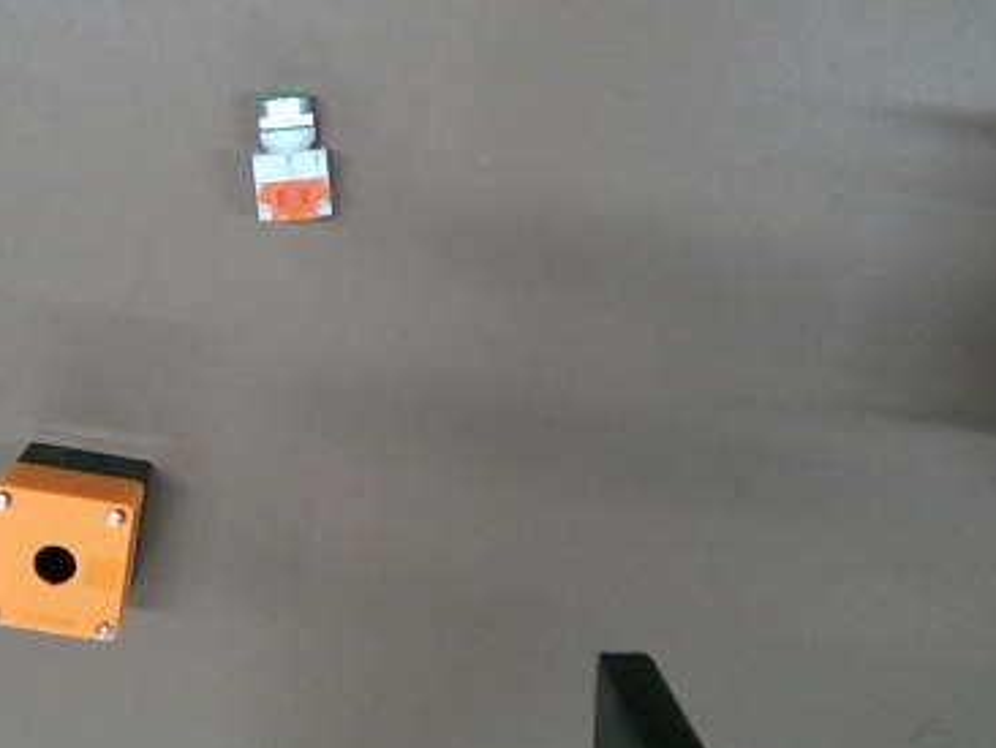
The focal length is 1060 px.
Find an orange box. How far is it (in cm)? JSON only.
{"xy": [66, 507], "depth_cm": 53.0}
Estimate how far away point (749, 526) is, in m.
0.61
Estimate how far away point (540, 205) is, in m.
0.56
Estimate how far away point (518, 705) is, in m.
0.63
